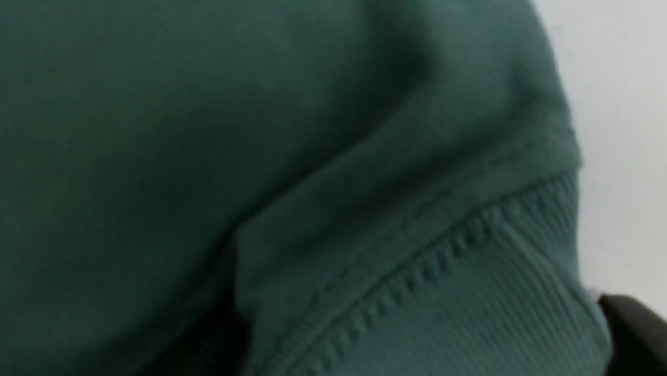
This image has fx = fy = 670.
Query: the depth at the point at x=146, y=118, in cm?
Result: 11.6 centimeters.
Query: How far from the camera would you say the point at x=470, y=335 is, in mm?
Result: It's roughly 91 millimeters from the lens.
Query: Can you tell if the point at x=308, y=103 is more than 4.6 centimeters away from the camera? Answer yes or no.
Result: yes
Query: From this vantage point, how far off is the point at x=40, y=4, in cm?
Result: 11.8 centimeters or so.
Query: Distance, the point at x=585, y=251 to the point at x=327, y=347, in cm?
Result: Estimated: 5.1 centimeters.
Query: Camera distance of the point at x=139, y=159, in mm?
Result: It's 116 millimeters away.
